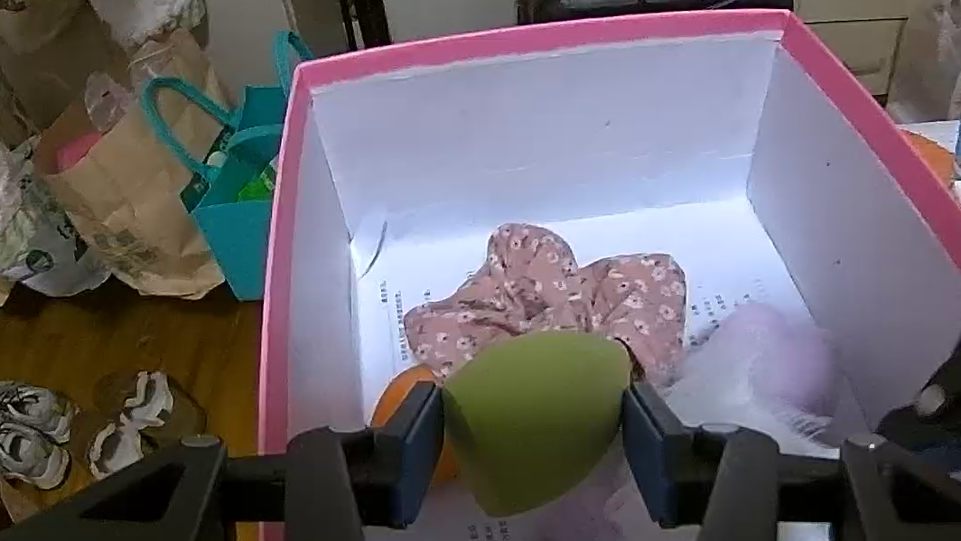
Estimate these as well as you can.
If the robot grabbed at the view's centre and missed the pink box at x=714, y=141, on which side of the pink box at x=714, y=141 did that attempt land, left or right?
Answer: left
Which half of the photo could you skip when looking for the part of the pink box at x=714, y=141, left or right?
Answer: left
